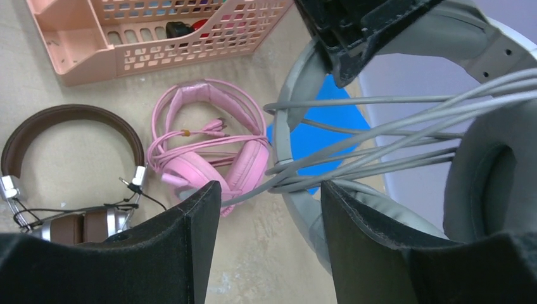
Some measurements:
> If this photo were mirrored left to right, would the pink headset end up on the right half?
yes
> Of right or left, which half of the picture lacks the pink headset?
right
> Pulling the dark ear cushion @ column 66, row 226 toward the side edge of the photo it's closest to: right or left?
left
